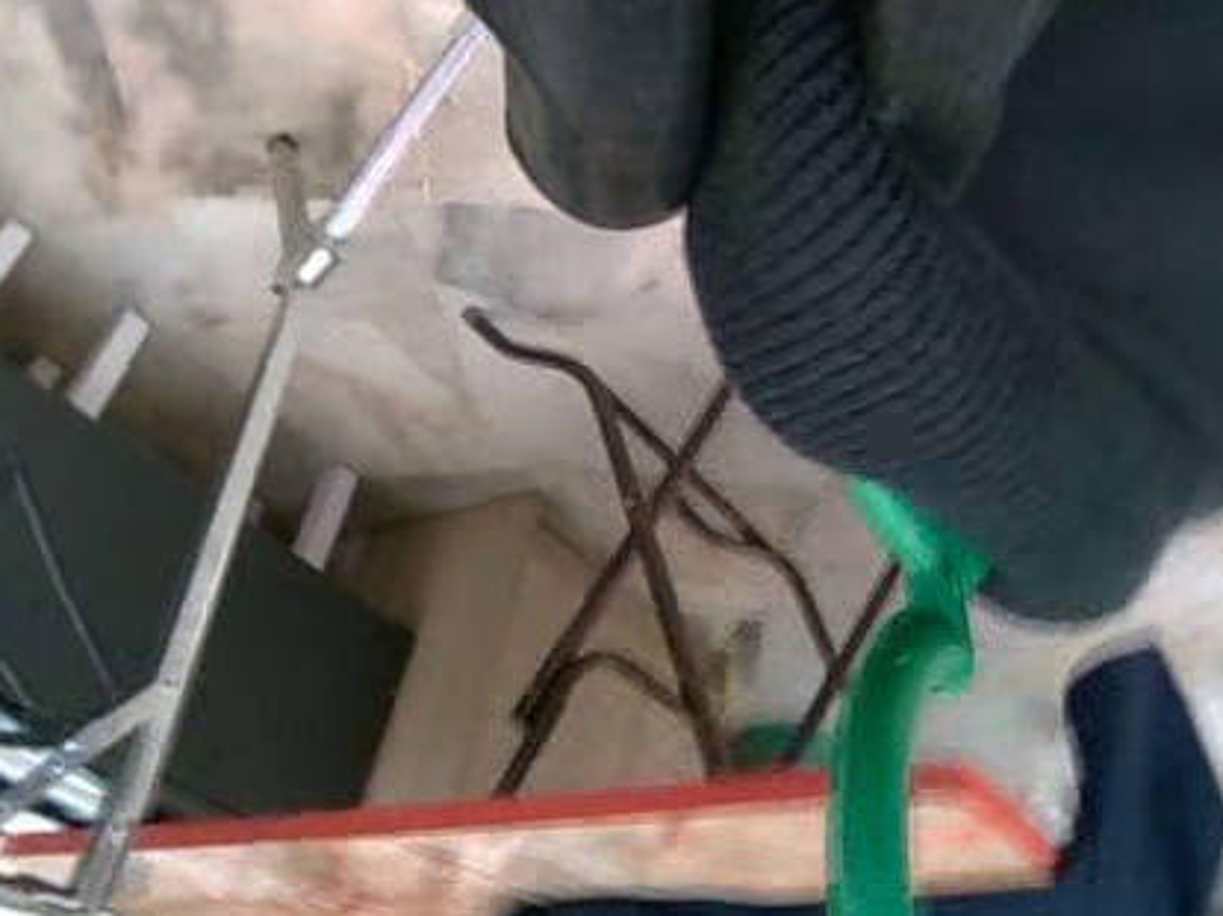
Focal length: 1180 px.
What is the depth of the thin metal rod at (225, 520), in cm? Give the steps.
Real size ≈ 42.9 cm
Edge pixels: (91, 906), (300, 308)
Size in the image = √((300 - 91)² + (906 - 308)²) = 633 px
Depth = focal length × real size / size in the image = 1180 × 42.9 / 633 = 80.0 cm
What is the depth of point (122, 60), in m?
1.209
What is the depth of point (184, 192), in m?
1.346
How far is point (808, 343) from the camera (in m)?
0.077
